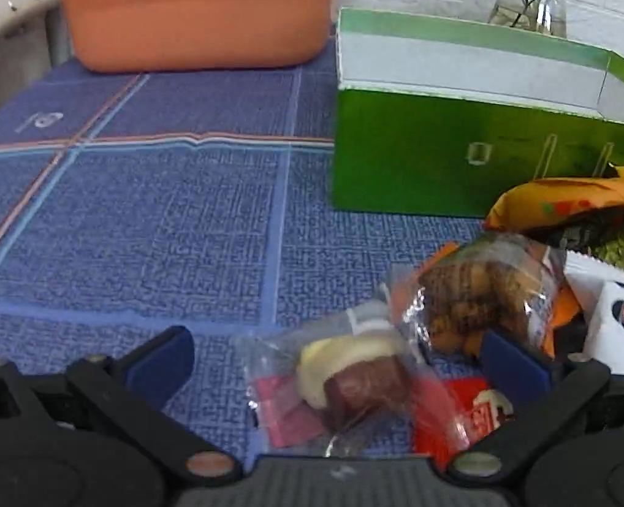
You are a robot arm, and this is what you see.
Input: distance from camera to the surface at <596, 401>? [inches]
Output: 3.0 inches
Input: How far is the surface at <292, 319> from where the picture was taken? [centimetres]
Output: 18.4 centimetres
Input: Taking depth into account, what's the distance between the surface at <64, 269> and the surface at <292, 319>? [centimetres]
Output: 11.5 centimetres
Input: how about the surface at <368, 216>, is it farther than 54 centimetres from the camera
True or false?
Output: false
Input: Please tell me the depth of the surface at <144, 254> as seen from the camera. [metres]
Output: 0.210 metres
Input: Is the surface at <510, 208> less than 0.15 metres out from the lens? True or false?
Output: false
